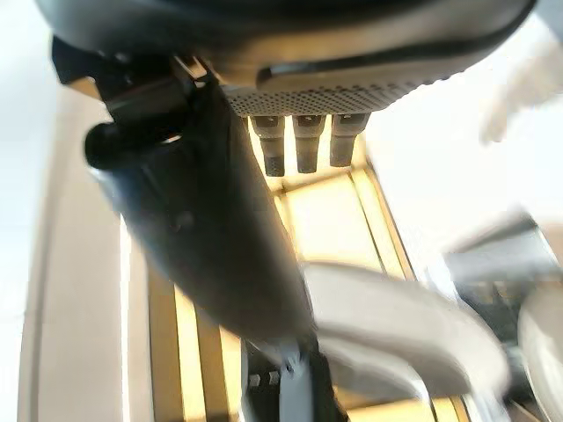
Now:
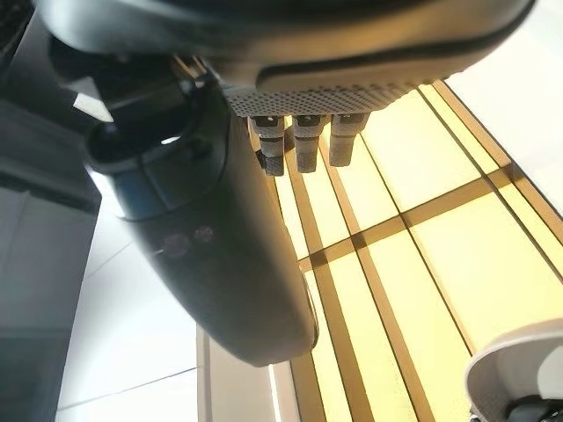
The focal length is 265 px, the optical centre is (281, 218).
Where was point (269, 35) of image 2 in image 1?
on the gripper
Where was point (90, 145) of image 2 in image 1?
on the gripper
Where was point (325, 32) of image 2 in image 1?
on the gripper
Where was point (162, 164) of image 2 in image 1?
on the gripper
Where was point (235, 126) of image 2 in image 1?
on the gripper
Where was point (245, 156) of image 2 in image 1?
on the gripper
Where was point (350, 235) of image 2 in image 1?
hidden
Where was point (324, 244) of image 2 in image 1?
hidden
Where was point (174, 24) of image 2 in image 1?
on the gripper
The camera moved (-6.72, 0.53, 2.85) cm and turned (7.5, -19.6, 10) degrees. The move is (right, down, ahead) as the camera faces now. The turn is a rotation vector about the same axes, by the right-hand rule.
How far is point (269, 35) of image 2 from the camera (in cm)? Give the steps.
Match in image 1: it moves with the camera, so can't triangulate
Depth by eye: about 4.5 cm
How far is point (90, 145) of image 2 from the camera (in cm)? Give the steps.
Match in image 1: it moves with the camera, so can't triangulate
Depth by eye: about 5.1 cm
